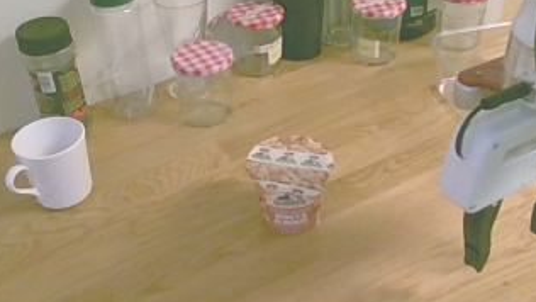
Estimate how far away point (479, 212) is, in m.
0.572
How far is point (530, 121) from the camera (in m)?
0.509
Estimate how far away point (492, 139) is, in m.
0.495
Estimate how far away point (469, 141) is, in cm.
50.4
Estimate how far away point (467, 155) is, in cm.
50.8
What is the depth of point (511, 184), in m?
0.541
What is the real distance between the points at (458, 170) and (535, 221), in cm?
18.5
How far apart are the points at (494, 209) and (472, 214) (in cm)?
2.4
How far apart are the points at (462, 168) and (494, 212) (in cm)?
7.6
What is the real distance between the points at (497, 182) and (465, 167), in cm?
3.7
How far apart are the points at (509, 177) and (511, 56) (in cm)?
9.5
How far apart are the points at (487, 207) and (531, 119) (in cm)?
8.7
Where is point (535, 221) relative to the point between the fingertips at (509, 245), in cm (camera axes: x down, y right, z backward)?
-2.1, 3.1, -1.8
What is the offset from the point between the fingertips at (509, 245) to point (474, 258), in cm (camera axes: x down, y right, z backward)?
0.9, -4.1, 2.3
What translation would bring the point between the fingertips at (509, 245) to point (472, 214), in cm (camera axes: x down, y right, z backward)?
-3.4, -5.3, 5.4
